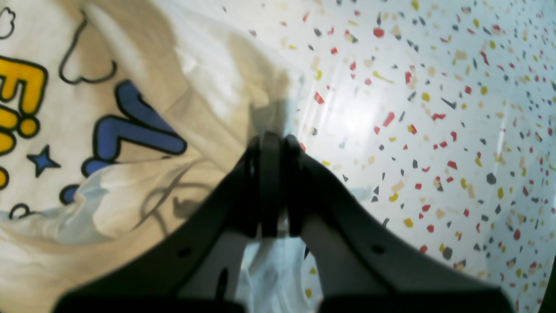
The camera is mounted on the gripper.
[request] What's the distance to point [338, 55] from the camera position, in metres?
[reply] Roughly 0.261 metres
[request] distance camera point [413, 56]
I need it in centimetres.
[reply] Roughly 28.3 centimetres
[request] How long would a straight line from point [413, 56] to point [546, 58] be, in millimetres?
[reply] Roughly 238 millimetres
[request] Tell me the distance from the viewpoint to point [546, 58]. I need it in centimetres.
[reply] Roughly 33.9 centimetres
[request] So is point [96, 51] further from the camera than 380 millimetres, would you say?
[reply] No
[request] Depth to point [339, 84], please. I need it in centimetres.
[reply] Roughly 25.7 centimetres
